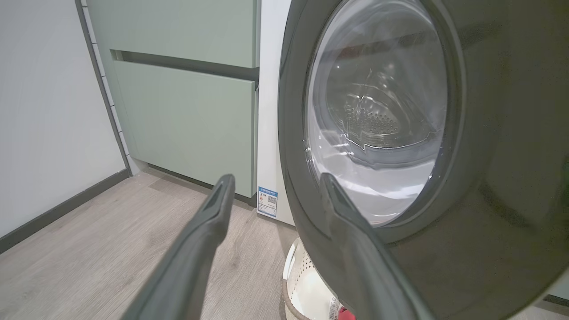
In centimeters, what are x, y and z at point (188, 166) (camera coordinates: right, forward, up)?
(-34.7, 80.8, -4.9)

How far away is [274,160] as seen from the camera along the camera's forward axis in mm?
635

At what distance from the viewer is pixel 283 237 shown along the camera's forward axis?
723mm

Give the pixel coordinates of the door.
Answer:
[489, 200]

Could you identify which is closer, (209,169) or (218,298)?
(218,298)

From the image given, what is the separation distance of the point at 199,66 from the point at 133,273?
1.994ft

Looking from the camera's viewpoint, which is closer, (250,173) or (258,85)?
(258,85)

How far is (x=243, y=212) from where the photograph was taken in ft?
2.70

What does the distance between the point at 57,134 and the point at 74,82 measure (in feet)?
0.59

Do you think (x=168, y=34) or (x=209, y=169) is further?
(x=209, y=169)

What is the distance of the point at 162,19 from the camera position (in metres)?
0.55

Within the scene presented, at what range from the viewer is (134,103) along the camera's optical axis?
2.473 ft

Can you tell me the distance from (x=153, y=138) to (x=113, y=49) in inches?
12.12

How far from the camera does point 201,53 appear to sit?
55.1cm

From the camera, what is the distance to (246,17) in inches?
18.29

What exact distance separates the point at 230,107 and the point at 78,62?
551 mm

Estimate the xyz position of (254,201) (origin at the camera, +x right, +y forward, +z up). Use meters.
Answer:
(-0.105, 0.807, -0.176)

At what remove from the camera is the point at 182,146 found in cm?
76.3
